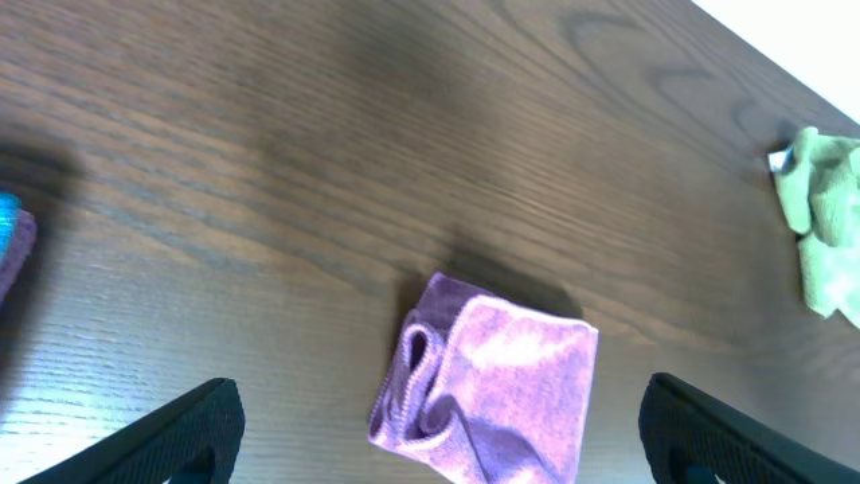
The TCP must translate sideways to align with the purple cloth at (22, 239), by 169 millimeters left.
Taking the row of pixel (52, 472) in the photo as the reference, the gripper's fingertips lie above it.
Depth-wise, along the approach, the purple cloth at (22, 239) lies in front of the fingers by 90 millimeters.
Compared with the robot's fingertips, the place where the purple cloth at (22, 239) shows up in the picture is higher.
